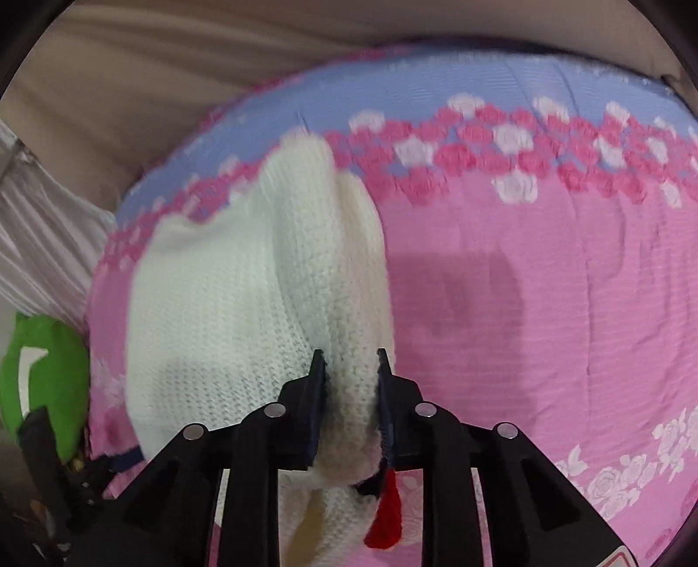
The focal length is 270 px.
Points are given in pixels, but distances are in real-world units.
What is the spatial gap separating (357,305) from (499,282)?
99 mm

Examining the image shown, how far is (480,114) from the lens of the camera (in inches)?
7.58

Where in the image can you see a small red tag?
(386, 515)

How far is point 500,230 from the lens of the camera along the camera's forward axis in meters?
0.159

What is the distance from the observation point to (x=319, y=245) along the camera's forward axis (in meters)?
0.121

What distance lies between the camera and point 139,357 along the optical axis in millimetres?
142

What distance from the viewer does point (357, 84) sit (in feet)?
0.894

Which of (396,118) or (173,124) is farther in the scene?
(173,124)

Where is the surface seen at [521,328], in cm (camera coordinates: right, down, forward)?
(10.2, 2.1, 13.8)

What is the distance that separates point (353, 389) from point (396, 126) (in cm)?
23.8

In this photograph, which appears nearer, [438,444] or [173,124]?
[438,444]

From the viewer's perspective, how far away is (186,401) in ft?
0.395

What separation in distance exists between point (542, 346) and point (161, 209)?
0.539 m

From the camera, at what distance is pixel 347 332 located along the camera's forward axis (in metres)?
0.108

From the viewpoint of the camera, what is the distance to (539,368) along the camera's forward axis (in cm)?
12.6

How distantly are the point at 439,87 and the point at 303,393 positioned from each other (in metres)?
0.314

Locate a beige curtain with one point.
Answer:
(175, 66)

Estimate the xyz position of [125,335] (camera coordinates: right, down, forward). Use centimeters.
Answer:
(-34.2, 6.4, 29.9)

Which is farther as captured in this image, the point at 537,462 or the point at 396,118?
the point at 396,118
